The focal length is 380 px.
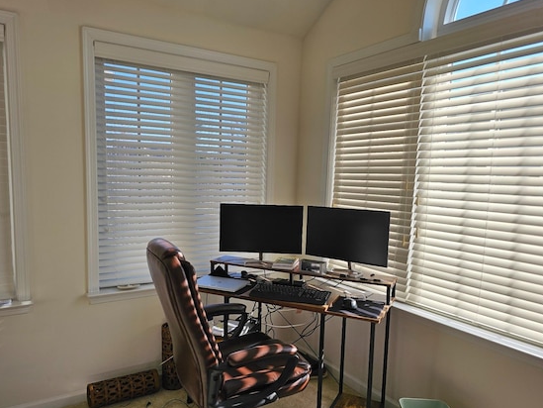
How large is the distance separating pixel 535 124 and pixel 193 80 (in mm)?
2145

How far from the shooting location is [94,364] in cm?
248

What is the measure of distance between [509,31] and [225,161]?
1.95 metres

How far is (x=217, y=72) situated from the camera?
111 inches

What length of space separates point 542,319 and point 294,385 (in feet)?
3.95

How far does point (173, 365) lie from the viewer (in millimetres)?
2603

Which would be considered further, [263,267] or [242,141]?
[242,141]

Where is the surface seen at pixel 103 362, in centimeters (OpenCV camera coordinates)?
(-113, 107, 251)

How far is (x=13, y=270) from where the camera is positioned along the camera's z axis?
2.26m

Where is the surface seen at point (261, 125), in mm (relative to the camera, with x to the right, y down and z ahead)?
(-81, -645, 3111)

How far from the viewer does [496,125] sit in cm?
192

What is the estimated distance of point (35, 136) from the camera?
7.33 ft

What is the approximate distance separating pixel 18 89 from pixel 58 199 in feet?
2.16

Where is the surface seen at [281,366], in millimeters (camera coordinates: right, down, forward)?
(48, 786, 1792)

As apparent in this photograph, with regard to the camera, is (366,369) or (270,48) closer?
(366,369)

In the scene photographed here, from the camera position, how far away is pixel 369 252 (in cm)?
227

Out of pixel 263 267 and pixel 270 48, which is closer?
pixel 263 267

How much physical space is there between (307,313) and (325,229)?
39.2 inches

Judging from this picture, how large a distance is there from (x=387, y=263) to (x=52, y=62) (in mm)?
2316

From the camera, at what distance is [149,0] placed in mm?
2502

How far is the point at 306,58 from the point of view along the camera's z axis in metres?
3.13
